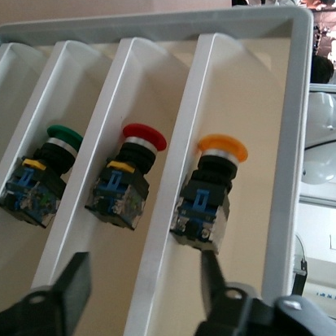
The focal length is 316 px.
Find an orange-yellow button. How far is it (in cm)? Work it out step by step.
Position in the image: (223, 146)
Endpoints: (200, 139), (247, 152)
Size in the image = √((247 - 200)² + (152 - 139)²) = 49 px
Actual size ≈ 3.6 cm
Depth = focal length × actual size / size in the image = 316 × 3.6 / 49 = 23.2 cm
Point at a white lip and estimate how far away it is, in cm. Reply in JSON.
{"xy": [172, 192], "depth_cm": 19.3}
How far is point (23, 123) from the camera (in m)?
0.253
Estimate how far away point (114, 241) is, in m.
0.240
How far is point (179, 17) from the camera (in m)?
0.237
